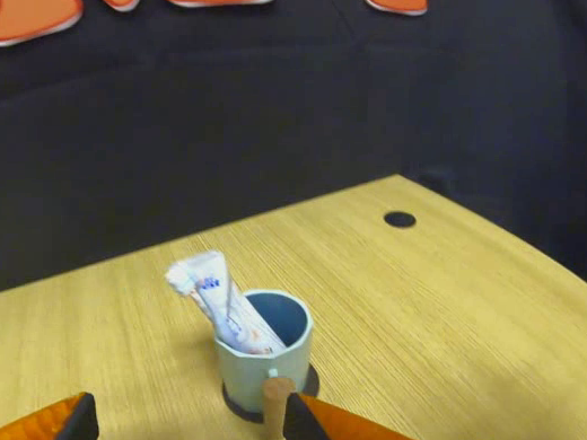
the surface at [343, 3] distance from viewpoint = 46.5 centimetres
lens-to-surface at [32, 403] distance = 24.9 centimetres
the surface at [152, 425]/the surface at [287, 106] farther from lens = The surface at [287, 106]
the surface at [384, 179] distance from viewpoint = 68.4 centimetres
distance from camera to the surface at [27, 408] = 24.1 centimetres
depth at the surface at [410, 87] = 55.0 centimetres
